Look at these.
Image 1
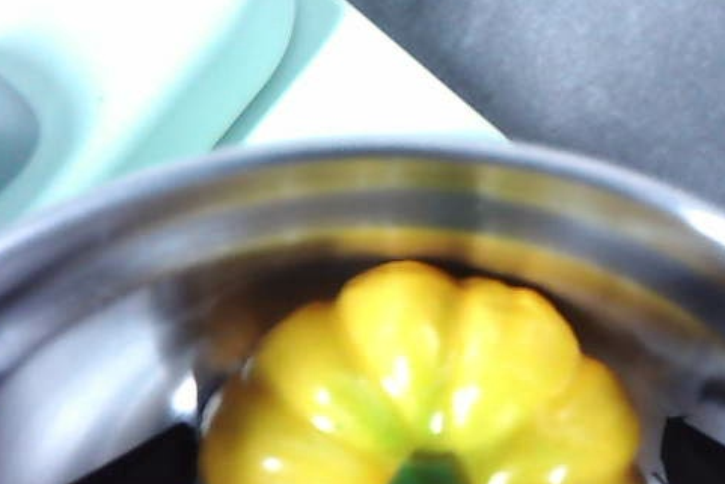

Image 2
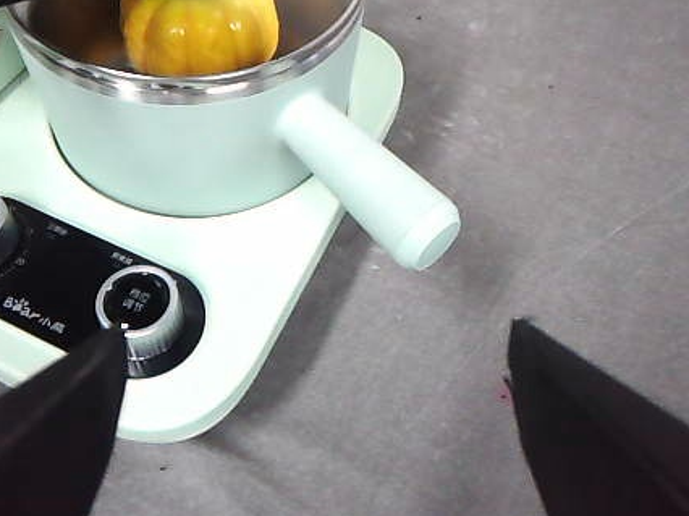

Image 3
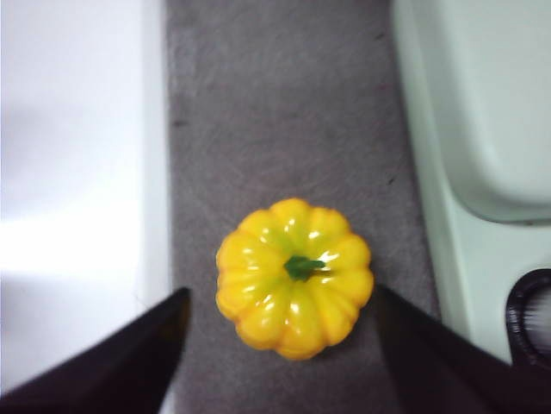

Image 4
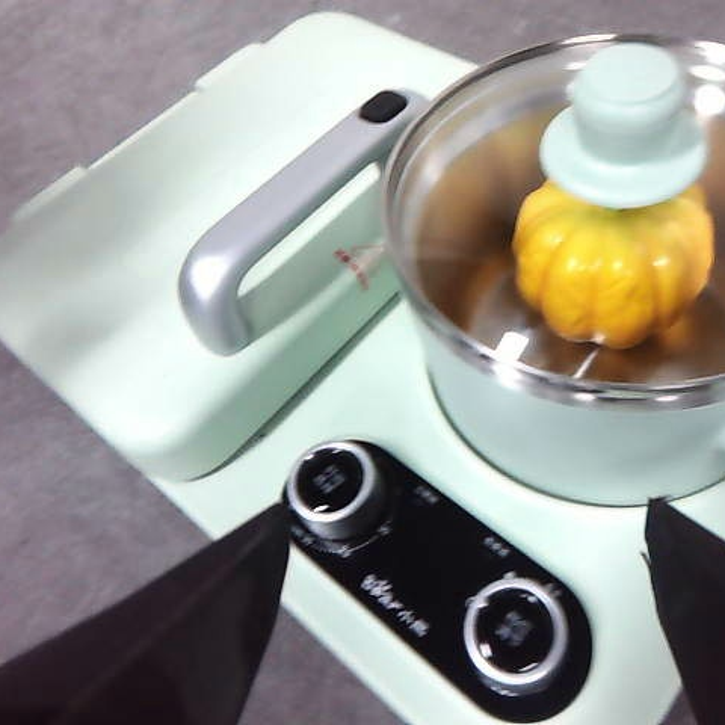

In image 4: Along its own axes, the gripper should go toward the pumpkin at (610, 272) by 5.5 cm right and 1.0 cm up.
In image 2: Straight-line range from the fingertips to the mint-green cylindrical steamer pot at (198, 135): 18.3 cm.
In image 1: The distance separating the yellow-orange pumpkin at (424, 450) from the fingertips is 2.2 cm.
